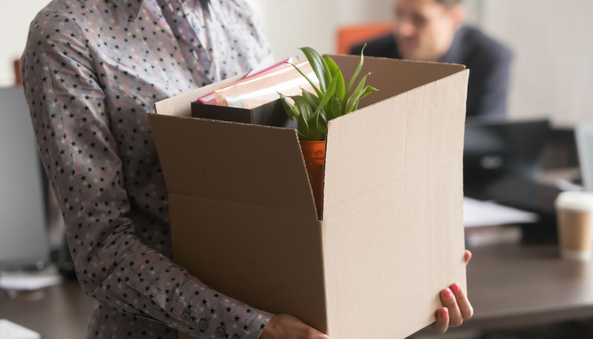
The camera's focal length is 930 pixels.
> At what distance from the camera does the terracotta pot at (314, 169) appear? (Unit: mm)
The depth is 1013 mm.
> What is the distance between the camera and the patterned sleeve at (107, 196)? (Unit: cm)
About 108.6 cm.
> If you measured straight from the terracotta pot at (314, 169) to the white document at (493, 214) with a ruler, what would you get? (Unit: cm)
About 109.4 cm apart.
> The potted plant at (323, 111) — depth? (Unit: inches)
41.7 in or so.
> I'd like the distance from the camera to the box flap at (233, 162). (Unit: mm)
1006 mm, roughly.
